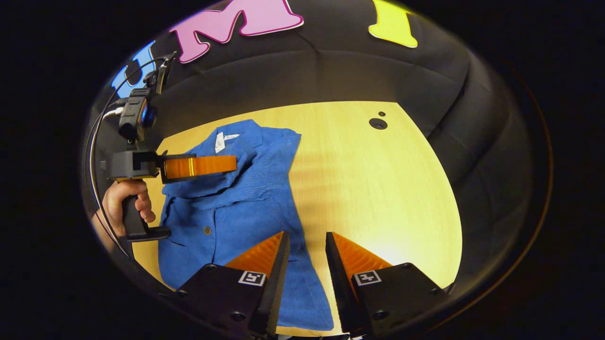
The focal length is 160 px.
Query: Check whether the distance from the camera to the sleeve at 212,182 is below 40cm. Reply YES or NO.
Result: YES
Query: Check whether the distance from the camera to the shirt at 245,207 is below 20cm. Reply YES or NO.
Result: NO
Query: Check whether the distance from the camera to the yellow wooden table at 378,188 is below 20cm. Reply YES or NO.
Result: NO
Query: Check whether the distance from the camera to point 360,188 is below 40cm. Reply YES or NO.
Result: YES
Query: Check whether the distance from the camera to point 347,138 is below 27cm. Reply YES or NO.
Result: NO
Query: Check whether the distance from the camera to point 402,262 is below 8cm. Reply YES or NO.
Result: NO
